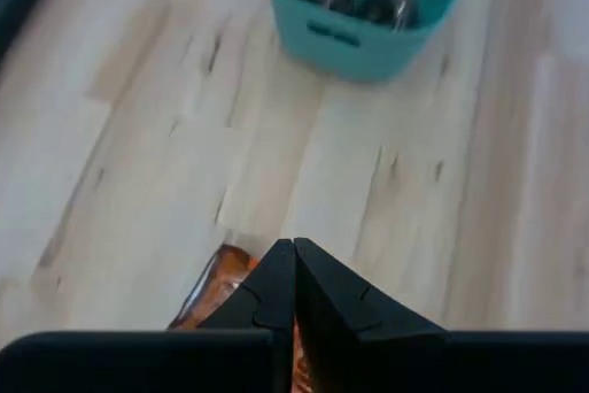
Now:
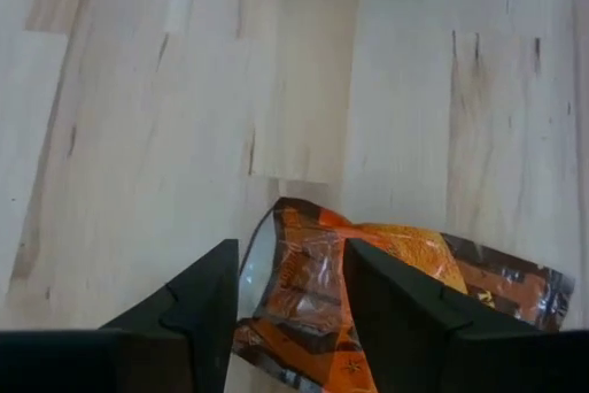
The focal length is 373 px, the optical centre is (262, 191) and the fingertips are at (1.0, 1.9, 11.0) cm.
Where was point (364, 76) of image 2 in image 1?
[310, 167]
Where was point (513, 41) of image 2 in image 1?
[422, 161]
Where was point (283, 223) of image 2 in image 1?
[220, 262]
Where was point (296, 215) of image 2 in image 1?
[234, 258]
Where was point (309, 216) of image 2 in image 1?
[240, 261]
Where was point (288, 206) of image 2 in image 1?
[230, 251]
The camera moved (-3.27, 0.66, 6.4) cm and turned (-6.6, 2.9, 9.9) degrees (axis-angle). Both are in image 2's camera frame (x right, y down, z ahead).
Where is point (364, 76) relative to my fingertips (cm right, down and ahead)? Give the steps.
In image 1: (310, 167)
Lens distortion: small
Corrected for the turn = (310, 167) rotated by (6.6, -2.9, -9.9) degrees = (283, 117)
Parallax in x = 283 - 364 = -81 px
Pixels from centre = 283 - 262 = 21 px
Depth = (focal length * move right - pixels from centre * move ahead) / parallax = (373 * (-3.27) - 21 * 6.4) / (-81) = (-1219.71 - 134.4) / (-81) = -1354.11 / (-81) = 16.7 cm
Right of the camera = (x - centre x) * depth / focal length = (364 - 262) * 16.7 / 373 = 4.6 cm
Down from the camera = (y - centre y) * depth / focal length = (76 - 191) * 16.7 / 373 = -5.1 cm
Offset = (right, down, depth) - fingertips = (4.6, -5.1, 16.7) - (1.0, 1.9, 11.0) = (3.6, -7.0, 5.7) cm
Would closing now pinch that exact spot? no
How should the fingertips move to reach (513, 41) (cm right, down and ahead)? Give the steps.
In image 1: (422, 161)
Lens distortion: small
Corrected for the turn = (422, 161) rotated by (6.6, -2.9, -9.9) degrees = (392, 93)
Parallax in x = 392 - 513 = -121 px
Pixels from centre = 392 - 262 = 130 px
Depth = (focal length * move right - pixels from centre * move ahead) / parallax = (373 * (-3.27) - 130 * 6.4) / (-121) = (-1219.71 - 832) / (-121) = -2051.71 / (-121) = 17.0 cm
Right of the camera ≈ 11.6 cm
Down from the camera ≈ -6.9 cm
Offset = (right, down, depth) - fingertips = (11.6, -6.9, 17.0) - (1.0, 1.9, 11.0) = (10.6, -8.8, 6.0) cm
Would closing now pinch that exact spot? no
